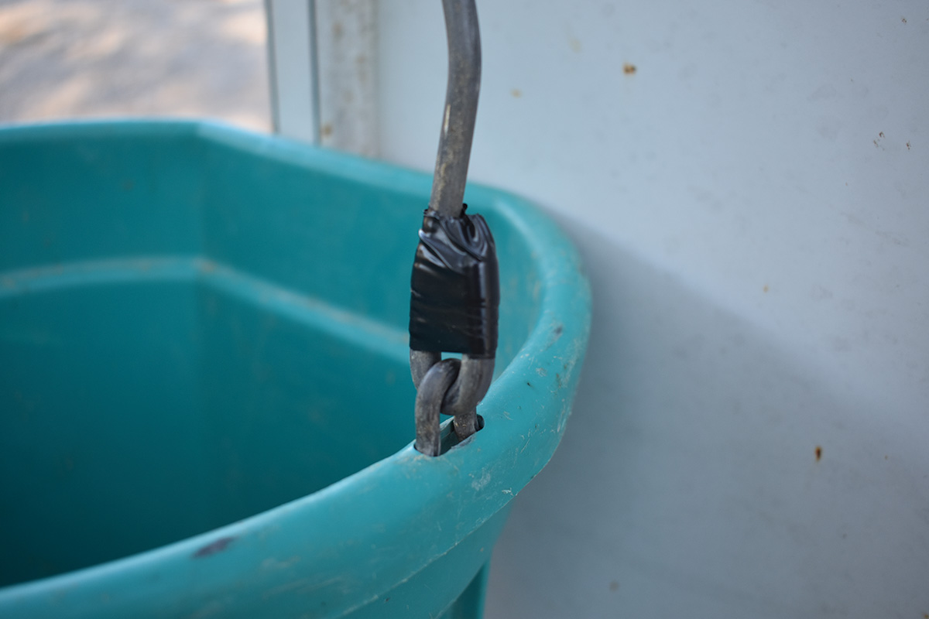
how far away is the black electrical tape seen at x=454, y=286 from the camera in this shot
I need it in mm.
242 millimetres
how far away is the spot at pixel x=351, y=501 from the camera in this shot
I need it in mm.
257 millimetres
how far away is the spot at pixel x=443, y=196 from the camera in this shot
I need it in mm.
239 millimetres
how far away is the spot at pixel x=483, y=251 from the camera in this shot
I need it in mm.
241 millimetres
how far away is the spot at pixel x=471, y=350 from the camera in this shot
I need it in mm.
246 millimetres
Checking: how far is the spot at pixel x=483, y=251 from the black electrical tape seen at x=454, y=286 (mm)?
11 millimetres
